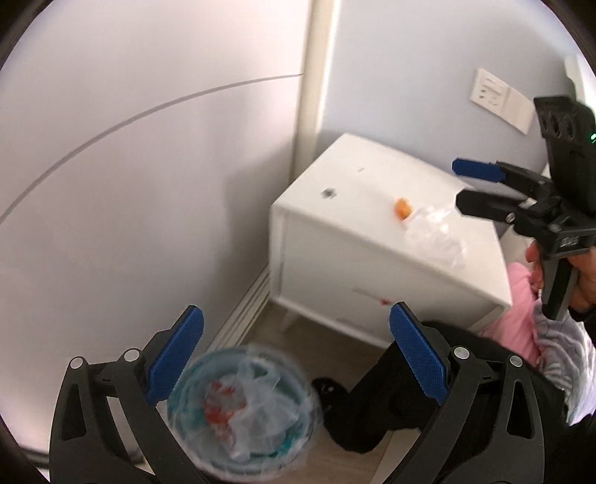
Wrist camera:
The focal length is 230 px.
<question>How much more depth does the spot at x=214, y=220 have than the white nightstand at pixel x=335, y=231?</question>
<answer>9.1 centimeters.</answer>
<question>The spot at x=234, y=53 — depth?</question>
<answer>22.8 centimeters.</answer>
